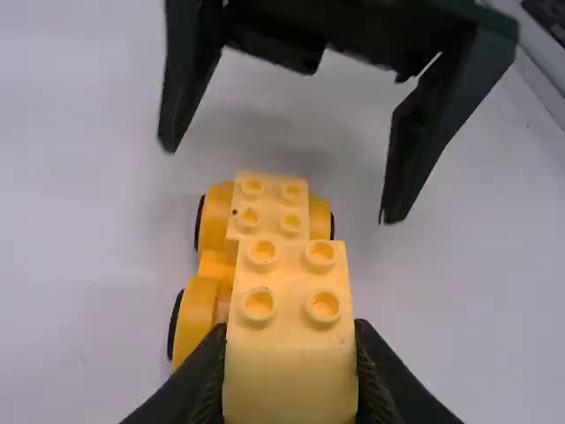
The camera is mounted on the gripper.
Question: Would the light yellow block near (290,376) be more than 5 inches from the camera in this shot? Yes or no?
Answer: No

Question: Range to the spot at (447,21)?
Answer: ~5 inches

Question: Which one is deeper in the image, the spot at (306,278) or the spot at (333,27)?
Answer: The spot at (333,27)

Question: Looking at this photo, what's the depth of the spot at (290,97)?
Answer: ~10 inches

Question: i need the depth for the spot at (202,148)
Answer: ~8 inches

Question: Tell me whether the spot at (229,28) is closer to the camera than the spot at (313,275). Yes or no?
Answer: No

